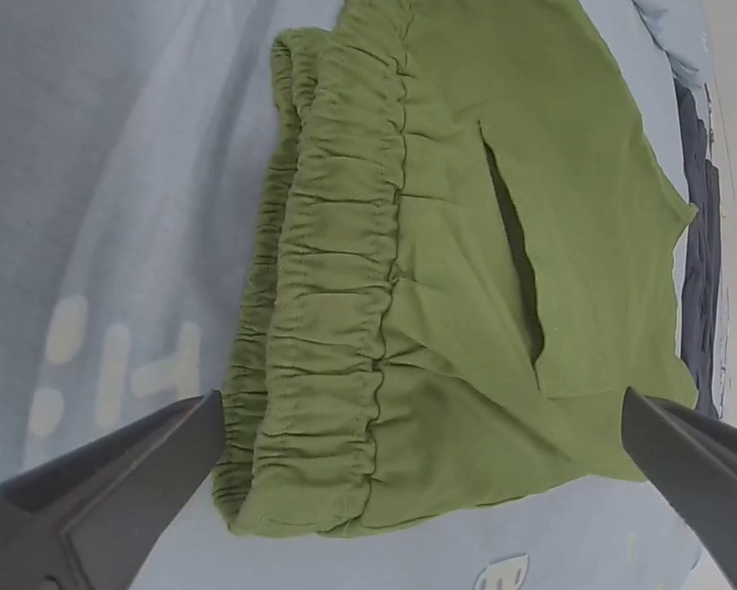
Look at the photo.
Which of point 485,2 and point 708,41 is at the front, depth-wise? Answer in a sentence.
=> Out of point 485,2 and point 708,41, closest to the camera is point 485,2.
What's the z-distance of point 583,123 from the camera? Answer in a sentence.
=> Relative to the camera, point 583,123 sits at a depth of 213mm.
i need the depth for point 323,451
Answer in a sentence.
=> From the viewpoint of this photo, point 323,451 is 111mm away.
